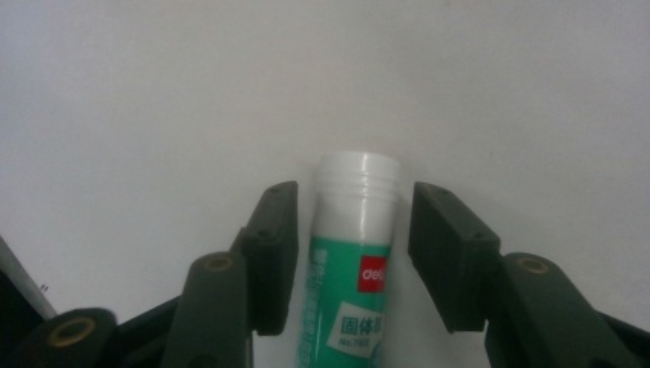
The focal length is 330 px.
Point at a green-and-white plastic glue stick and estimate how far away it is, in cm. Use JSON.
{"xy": [353, 282], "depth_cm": 9.0}
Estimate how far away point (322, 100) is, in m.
0.12
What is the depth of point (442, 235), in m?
0.08
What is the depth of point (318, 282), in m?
0.09
